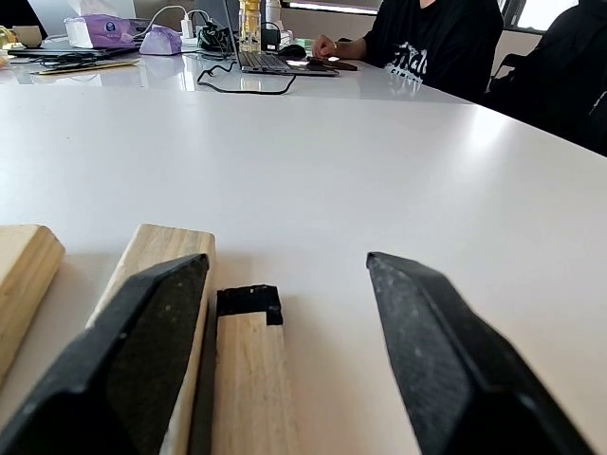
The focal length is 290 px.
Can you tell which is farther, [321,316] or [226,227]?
[226,227]

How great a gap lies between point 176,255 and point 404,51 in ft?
3.479

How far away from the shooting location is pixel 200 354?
111 mm

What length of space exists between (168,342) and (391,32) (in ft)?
3.775

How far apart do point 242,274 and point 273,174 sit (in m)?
0.120

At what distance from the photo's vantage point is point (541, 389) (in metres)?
0.052

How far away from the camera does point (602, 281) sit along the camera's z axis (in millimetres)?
167

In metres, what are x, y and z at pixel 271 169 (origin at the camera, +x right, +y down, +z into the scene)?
(-0.024, -0.065, 0.252)

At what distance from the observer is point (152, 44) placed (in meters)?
0.729

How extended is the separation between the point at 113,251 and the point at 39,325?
0.047 m

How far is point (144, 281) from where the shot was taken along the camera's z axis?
0.236ft

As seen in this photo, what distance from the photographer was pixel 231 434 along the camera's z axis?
81mm

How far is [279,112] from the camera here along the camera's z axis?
0.396m

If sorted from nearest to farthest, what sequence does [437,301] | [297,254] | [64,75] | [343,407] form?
[437,301] → [343,407] → [297,254] → [64,75]

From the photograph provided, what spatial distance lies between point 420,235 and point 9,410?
210 mm

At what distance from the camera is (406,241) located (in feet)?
0.603

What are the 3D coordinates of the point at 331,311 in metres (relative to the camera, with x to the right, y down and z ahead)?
(0.015, 0.032, 0.135)

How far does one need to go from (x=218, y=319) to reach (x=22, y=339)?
0.080 metres

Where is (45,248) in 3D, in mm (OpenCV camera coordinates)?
(-111, 2, 126)

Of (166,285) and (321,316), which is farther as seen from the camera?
(321,316)

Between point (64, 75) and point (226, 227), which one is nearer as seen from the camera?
point (226, 227)

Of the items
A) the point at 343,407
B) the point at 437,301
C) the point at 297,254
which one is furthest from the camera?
the point at 297,254

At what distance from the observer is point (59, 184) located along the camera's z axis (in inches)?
8.02
